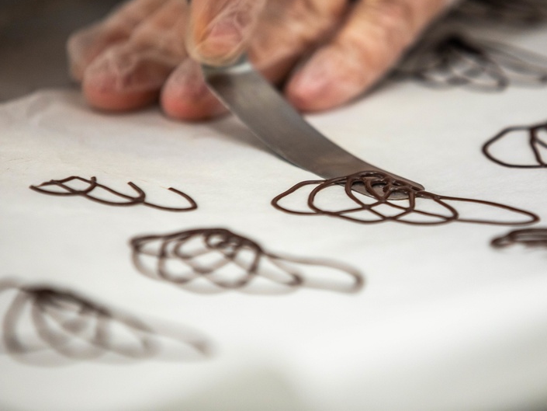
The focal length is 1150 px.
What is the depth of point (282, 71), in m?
0.374
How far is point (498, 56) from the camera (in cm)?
40.9
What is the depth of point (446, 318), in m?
0.256
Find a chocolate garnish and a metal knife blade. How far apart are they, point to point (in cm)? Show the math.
Chocolate garnish: pixel (390, 201), depth ≈ 30.3 cm
Metal knife blade: pixel (281, 123), depth ≈ 33.2 cm
Difference across the image ≈ 3.8 cm
Depth difference = 33.2 - 30.3 = 2.9 cm
Distance = sqrt(difference across the image^2 + depth difference^2) = sqrt(3.8^2 + 2.9^2) = 4.8 cm
